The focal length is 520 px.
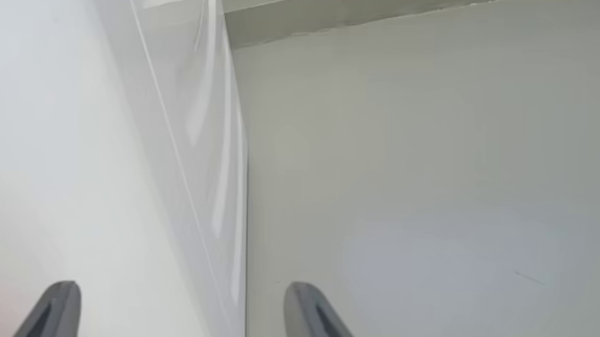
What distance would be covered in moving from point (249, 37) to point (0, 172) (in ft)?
2.44

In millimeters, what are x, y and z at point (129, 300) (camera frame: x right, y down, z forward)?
(-102, 81, 296)

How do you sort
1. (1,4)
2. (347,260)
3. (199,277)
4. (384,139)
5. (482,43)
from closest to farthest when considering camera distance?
(1,4)
(199,277)
(347,260)
(384,139)
(482,43)

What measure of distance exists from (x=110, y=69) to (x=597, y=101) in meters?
0.68

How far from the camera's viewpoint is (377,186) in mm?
650

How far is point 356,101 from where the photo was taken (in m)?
0.79

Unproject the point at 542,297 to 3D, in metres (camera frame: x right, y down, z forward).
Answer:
(0.210, 0.117, 0.513)

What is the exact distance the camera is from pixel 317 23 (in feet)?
3.07

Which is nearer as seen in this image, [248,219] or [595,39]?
[248,219]

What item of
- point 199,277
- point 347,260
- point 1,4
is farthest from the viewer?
point 347,260

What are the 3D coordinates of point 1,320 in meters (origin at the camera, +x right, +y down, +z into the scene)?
(-0.197, 0.102, 0.303)

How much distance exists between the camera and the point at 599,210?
1.933 feet

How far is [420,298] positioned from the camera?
0.52 m

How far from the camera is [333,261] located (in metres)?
0.56

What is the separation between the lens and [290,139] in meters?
0.74

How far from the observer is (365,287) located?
53.6cm

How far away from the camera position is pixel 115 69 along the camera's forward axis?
0.20 m

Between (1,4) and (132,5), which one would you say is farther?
(132,5)

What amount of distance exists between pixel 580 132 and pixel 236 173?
0.41m

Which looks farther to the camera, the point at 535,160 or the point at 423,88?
the point at 423,88

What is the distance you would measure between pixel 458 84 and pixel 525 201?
0.24 m

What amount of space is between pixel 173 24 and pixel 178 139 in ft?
0.25

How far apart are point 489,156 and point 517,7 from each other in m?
0.38
